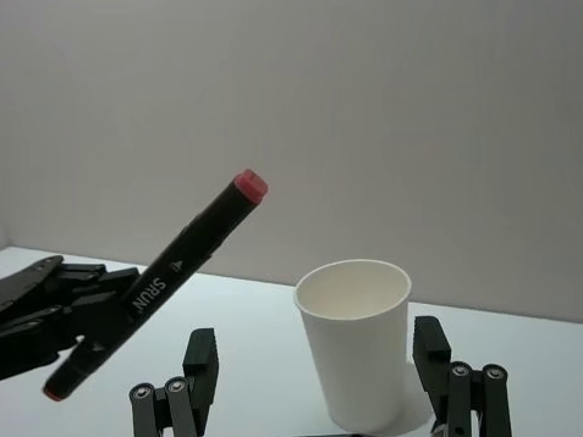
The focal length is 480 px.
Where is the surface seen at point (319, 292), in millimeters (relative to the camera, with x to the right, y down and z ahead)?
(23, 60, 395)

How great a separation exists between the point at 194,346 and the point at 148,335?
1.420 ft

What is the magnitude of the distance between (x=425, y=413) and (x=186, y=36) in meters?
0.45

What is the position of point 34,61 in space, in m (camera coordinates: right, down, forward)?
(-0.353, -0.217, 0.659)

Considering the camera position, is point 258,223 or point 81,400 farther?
point 258,223

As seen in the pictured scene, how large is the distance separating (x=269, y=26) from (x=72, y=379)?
38.3 centimetres

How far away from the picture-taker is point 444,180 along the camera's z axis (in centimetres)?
46.4

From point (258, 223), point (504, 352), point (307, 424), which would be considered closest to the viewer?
point (307, 424)

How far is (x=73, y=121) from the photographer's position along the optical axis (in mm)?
671

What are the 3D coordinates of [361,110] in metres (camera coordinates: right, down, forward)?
(0.069, -0.108, 0.474)

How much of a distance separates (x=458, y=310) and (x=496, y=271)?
0.189 ft

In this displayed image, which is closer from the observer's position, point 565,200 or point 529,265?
point 565,200

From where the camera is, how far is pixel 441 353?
0.15 metres

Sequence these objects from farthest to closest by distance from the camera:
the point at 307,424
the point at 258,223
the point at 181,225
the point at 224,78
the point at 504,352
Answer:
the point at 181,225, the point at 258,223, the point at 224,78, the point at 504,352, the point at 307,424

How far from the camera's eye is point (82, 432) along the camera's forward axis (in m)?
0.44

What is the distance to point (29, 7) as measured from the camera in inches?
24.48

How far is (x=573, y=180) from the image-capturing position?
0.41 meters

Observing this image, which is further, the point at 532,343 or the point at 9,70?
the point at 9,70

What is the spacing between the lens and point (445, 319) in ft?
1.61

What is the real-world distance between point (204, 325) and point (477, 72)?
15.30 inches

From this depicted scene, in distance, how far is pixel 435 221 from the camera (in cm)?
48.6

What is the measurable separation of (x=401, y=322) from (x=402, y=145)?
196mm

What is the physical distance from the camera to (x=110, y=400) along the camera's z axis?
47.2 centimetres
